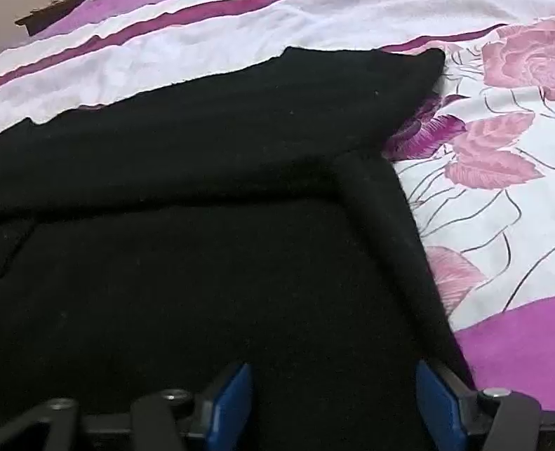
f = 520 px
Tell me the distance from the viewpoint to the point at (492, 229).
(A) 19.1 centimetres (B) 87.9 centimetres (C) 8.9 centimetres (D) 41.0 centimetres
(A)
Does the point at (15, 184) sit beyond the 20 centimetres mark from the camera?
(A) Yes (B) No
(A)
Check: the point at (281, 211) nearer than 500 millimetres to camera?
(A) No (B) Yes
(B)
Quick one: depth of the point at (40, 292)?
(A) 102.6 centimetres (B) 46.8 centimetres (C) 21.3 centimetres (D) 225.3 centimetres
(C)
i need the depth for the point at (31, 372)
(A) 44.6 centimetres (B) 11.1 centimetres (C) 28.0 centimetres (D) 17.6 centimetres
(D)
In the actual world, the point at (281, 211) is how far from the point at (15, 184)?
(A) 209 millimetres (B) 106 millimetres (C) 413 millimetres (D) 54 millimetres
(A)
